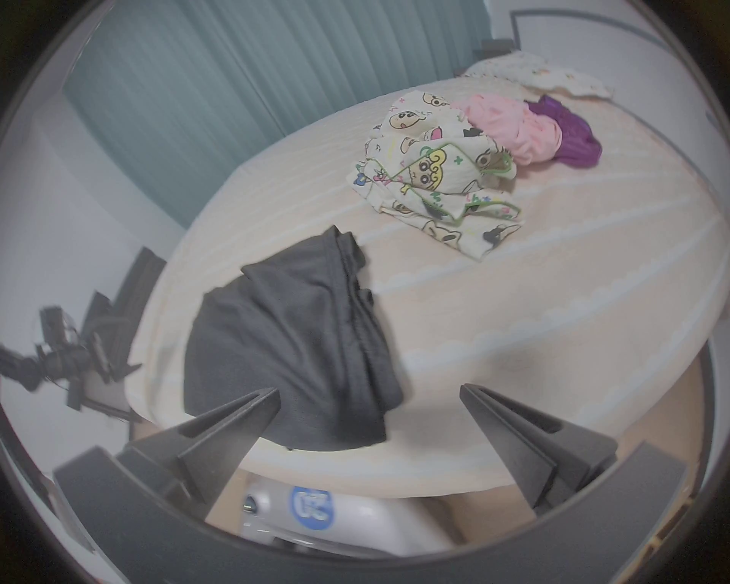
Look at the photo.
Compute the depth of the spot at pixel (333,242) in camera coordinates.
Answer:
19.6 centimetres.
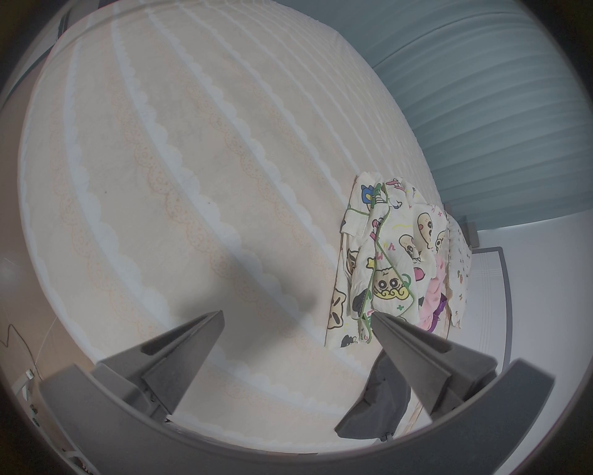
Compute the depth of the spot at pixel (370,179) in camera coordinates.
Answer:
22.3 centimetres.
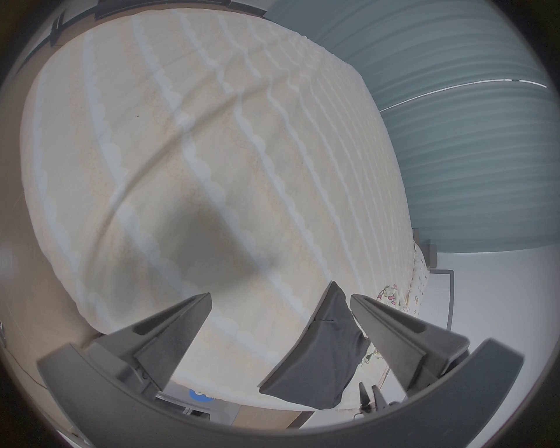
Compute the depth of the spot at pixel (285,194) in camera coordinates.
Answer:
19.0 centimetres.
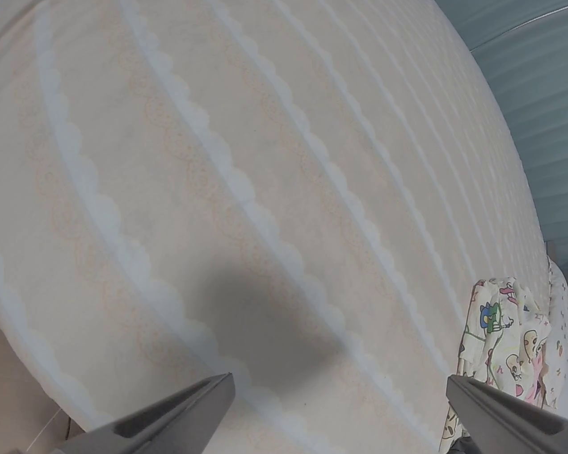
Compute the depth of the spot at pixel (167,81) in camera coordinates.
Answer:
14.6 centimetres.
